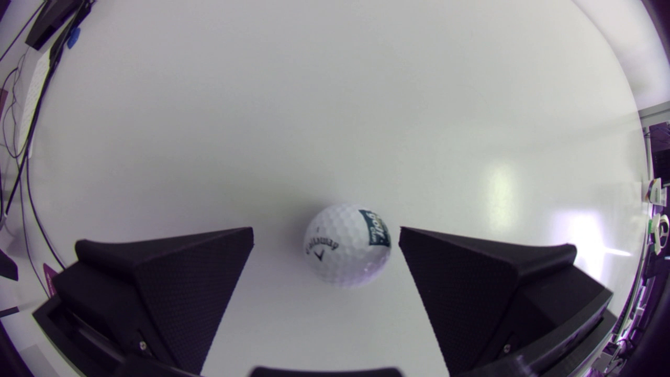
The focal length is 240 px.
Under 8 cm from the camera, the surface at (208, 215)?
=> No.
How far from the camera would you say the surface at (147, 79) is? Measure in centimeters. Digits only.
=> 14.1
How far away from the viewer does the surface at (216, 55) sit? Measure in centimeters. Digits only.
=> 14.4
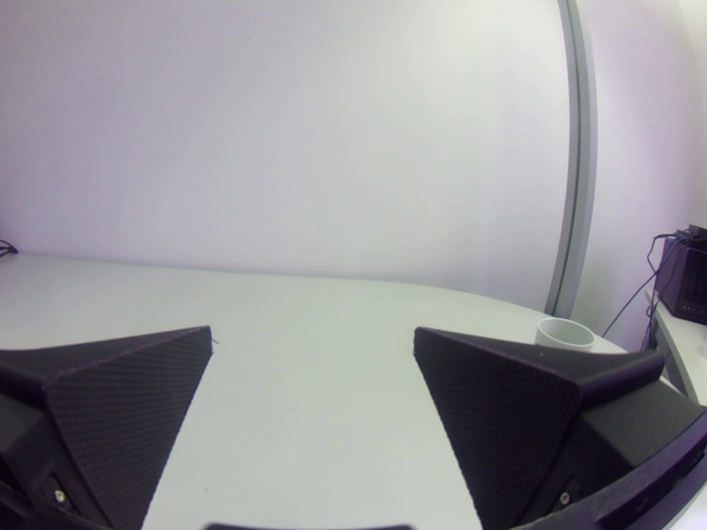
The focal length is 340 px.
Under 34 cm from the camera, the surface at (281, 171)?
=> No.
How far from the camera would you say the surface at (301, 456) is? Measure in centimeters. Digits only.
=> 27.5
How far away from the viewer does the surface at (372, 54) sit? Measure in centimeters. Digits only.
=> 68.8
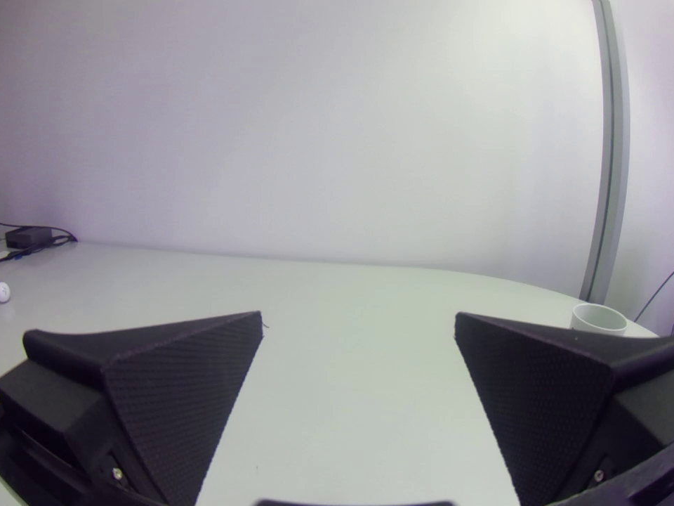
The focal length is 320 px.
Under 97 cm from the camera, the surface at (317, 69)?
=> Yes.
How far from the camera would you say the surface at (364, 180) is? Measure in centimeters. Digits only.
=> 76.5
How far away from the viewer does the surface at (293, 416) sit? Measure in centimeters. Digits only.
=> 30.2
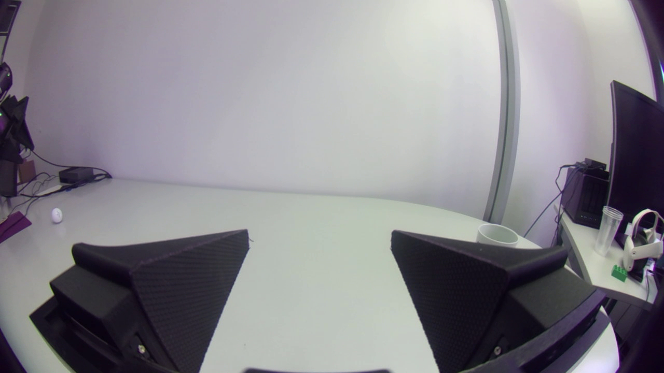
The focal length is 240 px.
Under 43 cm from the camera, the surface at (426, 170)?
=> No.
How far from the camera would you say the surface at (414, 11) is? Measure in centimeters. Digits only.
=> 67.0
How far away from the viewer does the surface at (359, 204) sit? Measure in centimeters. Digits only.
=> 72.4
